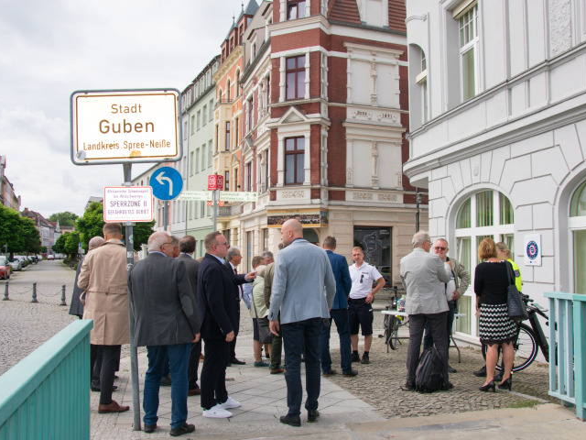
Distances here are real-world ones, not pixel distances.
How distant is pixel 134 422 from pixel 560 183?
662 cm

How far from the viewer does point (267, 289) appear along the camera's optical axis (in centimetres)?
761

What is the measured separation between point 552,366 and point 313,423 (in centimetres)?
251

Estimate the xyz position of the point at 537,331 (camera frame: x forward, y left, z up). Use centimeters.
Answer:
(746, -341, -155)

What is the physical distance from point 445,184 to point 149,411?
835 cm

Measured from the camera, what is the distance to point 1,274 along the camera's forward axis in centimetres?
3632

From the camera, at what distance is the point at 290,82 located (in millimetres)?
24766

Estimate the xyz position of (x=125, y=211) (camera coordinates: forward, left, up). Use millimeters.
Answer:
(5395, 1683, 88)

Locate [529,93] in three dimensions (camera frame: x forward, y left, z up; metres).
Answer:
(8.69, -3.86, 2.05)

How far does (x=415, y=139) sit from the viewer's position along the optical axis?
524 inches

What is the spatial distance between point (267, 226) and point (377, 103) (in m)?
7.78

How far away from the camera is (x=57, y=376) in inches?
91.9

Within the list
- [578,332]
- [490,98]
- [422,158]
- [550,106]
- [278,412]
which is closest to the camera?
[578,332]

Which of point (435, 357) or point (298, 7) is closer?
point (435, 357)

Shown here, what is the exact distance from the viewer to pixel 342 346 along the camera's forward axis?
7.65 metres

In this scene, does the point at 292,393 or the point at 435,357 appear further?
the point at 435,357

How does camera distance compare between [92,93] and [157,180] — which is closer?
[92,93]

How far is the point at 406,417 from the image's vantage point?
5361 mm

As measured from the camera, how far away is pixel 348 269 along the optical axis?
312 inches

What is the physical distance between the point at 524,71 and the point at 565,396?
5.61 m

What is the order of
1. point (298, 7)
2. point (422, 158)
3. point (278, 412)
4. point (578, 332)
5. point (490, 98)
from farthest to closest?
point (298, 7)
point (422, 158)
point (490, 98)
point (278, 412)
point (578, 332)

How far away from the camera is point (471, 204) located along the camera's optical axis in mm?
10661

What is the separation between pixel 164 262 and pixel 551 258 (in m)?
5.89
